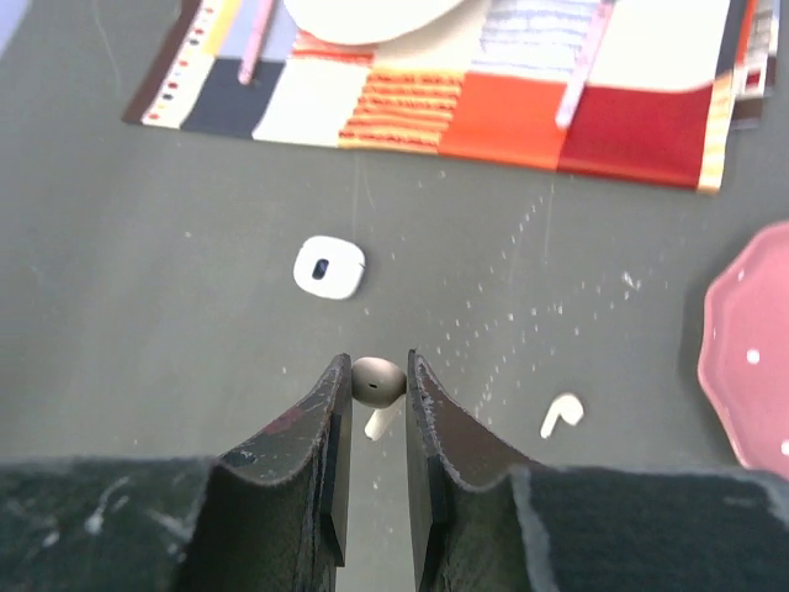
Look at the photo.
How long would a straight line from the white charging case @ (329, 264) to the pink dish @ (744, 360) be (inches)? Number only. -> 10.8
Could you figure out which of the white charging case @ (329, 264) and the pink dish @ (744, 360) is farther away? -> white charging case
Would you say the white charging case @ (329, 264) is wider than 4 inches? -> no
